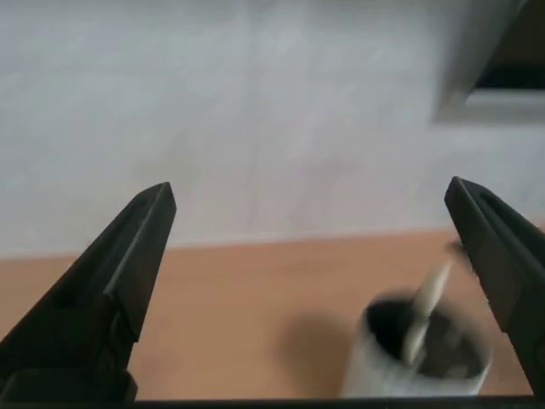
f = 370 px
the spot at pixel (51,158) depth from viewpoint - 74.8 centimetres
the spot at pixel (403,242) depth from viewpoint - 95.2 centimetres
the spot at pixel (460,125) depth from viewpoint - 89.1 centimetres
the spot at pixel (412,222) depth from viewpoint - 102.9 centimetres
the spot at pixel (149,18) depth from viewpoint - 65.5 centimetres
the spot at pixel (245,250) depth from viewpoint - 85.8 centimetres
